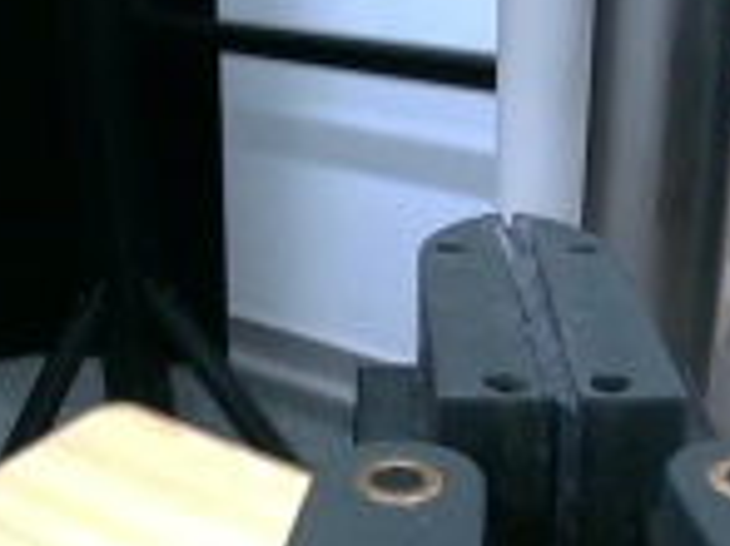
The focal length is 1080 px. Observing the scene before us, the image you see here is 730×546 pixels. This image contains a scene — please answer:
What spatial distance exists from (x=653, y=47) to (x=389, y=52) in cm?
116.5

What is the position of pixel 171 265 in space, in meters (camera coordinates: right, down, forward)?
(-0.310, -0.014, 1.765)

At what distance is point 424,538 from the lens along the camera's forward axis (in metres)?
0.07

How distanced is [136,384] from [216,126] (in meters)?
0.45

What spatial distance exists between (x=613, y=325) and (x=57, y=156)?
1.77 metres

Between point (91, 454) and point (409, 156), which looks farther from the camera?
point (409, 156)

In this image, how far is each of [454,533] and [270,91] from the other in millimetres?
1769

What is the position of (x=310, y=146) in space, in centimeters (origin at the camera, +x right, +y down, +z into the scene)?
(-8.8, -21.1, 179.5)

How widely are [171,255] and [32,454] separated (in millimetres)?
1037

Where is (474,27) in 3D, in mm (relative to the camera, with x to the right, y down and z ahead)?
(158, -354, 1537)

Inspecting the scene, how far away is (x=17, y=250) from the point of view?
178.0 centimetres

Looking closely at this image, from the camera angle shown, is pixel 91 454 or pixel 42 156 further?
pixel 42 156

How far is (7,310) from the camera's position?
181.5 cm

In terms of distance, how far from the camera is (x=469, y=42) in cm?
154.9

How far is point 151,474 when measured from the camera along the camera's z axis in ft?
2.31

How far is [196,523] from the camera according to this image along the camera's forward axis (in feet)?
2.14

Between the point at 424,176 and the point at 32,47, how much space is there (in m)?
0.64

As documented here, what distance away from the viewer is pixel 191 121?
1.63 meters

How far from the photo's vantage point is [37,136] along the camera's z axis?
173.6cm

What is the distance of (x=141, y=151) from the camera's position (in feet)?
5.33
